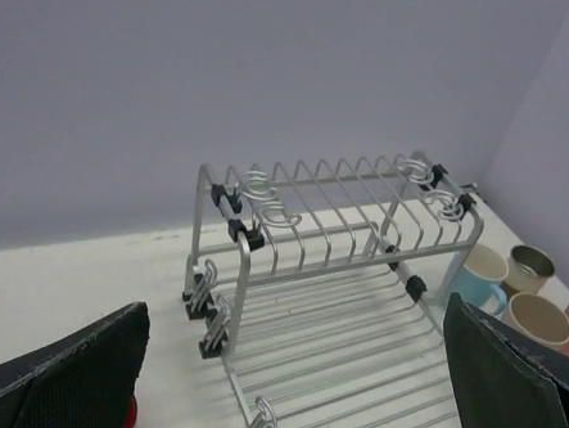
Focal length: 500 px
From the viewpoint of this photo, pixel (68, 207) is 0.774 meters away.
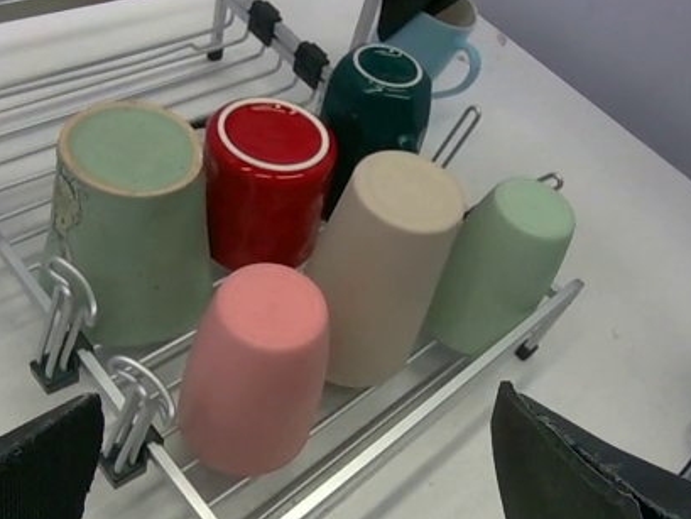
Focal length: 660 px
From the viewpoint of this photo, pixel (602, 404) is 0.515 meters away.
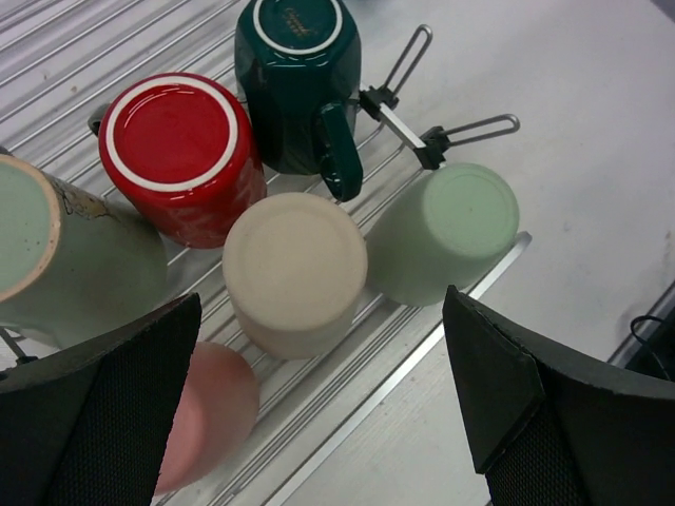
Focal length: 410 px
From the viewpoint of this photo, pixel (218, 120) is 0.227 meters away.
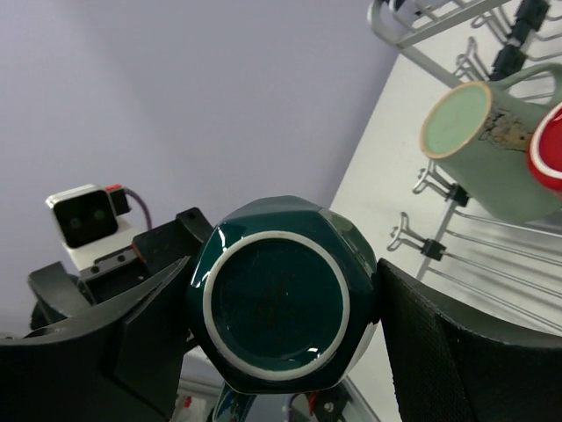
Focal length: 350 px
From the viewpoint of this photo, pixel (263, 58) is 0.751 meters away.
